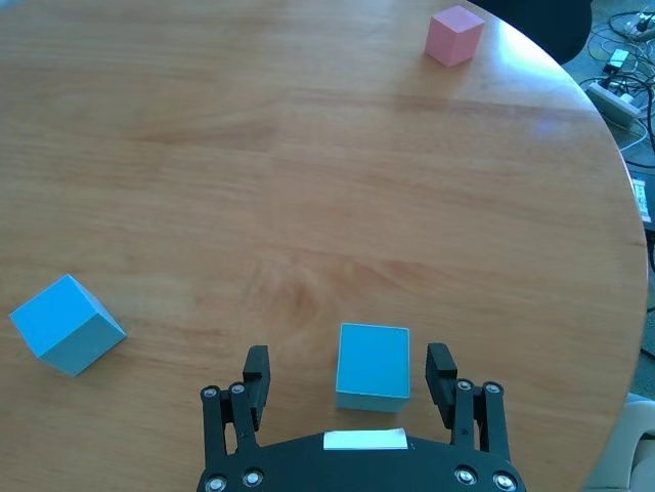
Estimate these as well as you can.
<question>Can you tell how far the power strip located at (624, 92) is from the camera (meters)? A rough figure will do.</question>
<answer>1.44 m</answer>
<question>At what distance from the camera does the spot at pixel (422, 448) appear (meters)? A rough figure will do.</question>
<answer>0.10 m</answer>
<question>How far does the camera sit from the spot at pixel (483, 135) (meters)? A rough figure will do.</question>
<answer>0.29 m</answer>
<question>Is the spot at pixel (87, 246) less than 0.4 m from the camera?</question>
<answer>yep</answer>
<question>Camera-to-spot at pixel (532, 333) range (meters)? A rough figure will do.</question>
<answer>0.21 m</answer>
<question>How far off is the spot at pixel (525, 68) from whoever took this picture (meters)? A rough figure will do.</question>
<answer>0.33 m</answer>
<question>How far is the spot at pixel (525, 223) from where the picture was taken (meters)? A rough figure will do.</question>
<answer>0.24 m</answer>
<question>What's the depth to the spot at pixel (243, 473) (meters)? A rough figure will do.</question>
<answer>0.10 m</answer>
